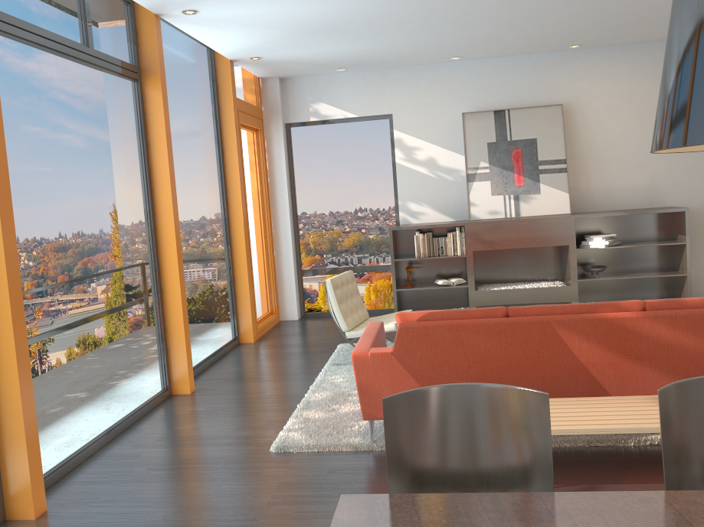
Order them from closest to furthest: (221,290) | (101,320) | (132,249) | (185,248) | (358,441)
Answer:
1. (358,441)
2. (101,320)
3. (132,249)
4. (185,248)
5. (221,290)

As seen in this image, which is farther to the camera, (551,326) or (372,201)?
(372,201)

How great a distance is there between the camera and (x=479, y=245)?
7982 millimetres

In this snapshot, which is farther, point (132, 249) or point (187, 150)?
point (187, 150)

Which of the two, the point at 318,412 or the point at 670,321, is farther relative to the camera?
the point at 318,412

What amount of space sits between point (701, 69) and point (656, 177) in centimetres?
789

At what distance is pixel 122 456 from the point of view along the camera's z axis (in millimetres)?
4403

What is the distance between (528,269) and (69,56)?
214 inches

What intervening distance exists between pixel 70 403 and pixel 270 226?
4655 millimetres

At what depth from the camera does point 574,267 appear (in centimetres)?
786

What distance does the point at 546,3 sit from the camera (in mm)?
6008

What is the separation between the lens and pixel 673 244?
25.2 feet

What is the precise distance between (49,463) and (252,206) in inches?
185

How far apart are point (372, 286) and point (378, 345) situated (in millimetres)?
4468

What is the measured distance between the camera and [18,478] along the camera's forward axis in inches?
140

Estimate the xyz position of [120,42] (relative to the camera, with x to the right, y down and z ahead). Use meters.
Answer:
(-1.80, -1.72, 5.25)

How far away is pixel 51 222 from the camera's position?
4.20m

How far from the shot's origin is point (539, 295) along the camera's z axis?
795 centimetres

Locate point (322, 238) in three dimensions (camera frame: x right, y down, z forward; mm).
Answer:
(-385, -335, 8985)

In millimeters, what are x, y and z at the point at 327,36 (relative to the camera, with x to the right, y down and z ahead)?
(-241, -2235, 6638)

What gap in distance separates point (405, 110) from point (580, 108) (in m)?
2.14

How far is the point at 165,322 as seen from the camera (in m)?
5.71

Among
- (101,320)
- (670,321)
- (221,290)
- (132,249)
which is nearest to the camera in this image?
(670,321)
